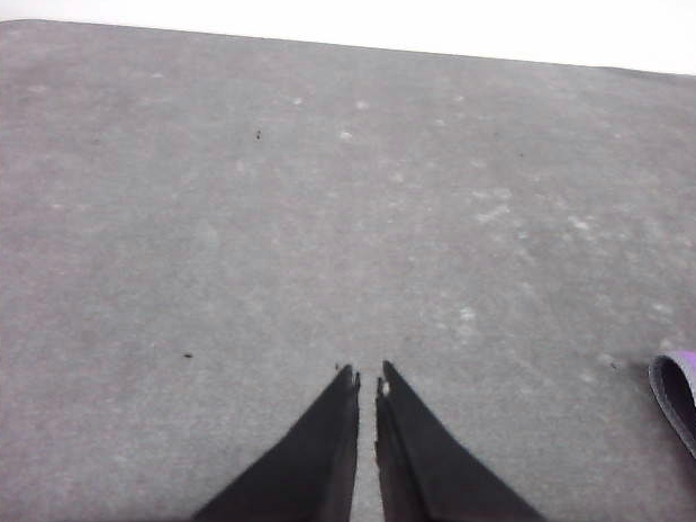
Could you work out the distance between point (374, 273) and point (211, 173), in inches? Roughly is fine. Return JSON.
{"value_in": 6}
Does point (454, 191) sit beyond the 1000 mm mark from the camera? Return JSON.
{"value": false}
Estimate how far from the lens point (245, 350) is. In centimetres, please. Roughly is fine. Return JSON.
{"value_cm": 26}
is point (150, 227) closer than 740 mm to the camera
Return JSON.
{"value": true}
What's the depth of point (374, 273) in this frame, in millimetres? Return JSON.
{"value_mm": 319}
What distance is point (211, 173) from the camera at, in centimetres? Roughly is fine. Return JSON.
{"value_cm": 40}
